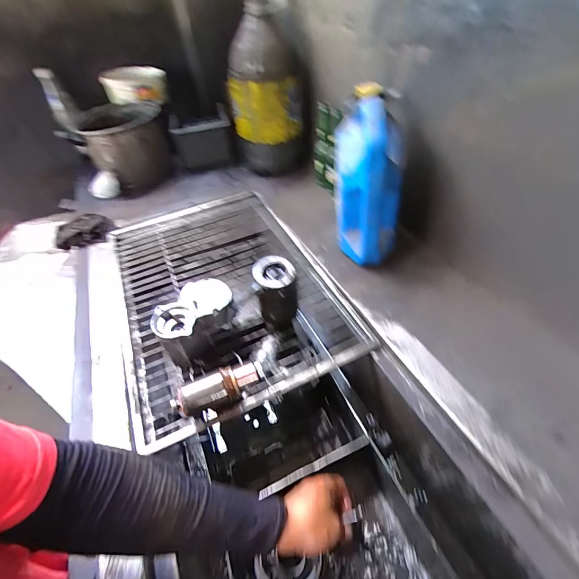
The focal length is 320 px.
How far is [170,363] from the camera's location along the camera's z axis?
1.914ft

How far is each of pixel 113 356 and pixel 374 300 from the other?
1.672 feet

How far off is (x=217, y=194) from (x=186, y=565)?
34.36 inches

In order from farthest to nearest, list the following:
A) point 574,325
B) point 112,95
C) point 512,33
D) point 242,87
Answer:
1. point 112,95
2. point 242,87
3. point 574,325
4. point 512,33

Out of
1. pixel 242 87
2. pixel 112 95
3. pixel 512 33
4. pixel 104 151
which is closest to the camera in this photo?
pixel 512 33

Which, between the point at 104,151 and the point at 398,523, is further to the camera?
the point at 104,151

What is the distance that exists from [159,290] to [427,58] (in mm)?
688

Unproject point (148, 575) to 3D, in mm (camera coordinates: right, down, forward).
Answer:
(-166, 337, 374)

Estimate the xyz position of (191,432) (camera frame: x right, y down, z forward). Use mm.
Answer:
(-152, 221, 492)

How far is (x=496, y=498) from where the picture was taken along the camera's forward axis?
41.1 centimetres

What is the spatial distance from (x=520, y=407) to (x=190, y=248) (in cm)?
73.7

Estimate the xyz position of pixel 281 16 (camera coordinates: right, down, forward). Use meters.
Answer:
(-0.020, -0.675, 0.786)

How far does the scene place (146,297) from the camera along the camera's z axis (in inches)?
27.47

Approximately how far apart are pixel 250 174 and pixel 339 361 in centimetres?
75.3

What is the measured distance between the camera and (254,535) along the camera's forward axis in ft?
1.156

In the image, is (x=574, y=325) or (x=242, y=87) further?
(x=242, y=87)

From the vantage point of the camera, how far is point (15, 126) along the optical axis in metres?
1.213

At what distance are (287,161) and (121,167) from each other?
52.3cm

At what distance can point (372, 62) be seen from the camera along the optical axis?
0.706 meters

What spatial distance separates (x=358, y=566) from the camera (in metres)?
0.504

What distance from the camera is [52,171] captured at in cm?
134.5

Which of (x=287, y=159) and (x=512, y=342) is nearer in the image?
(x=512, y=342)

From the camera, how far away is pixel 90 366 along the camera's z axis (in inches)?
22.93
